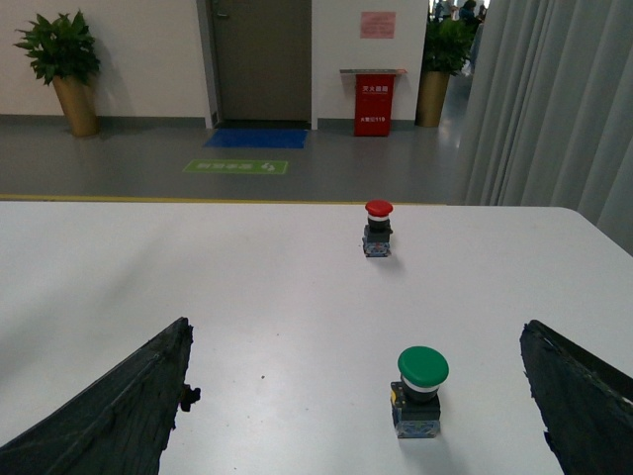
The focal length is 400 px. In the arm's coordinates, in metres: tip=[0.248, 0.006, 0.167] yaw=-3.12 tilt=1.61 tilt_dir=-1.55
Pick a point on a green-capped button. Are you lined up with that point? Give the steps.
Green-capped button: pixel (422, 365)
Where the gripper would land if lowered straight down: below the picture
Offset right in the picture ~ 0.065 m
Offset up in the picture ~ 0.136 m
Picture right, in the arm's axes = (cos(yaw), sin(yaw)) = (cos(-3.12), sin(-3.12)) = (-1.000, -0.022)
Picture up, in the arm's axes = (-sin(yaw), cos(yaw)) = (0.022, -1.000)
Move = offset right * picture right + offset up * picture up = 0.065 * (-1.000, -0.022) + 0.136 * (0.022, -1.000) = (-0.062, -0.137) m
Target = tip + move = (0.248, 0.006) + (-0.062, -0.137) = (0.186, -0.131) m
Distance to move = sqrt((-0.062)**2 + (-0.137)**2) = 0.150 m
Lined up (within 0.02 m)? 0.150 >= 0.02, so no
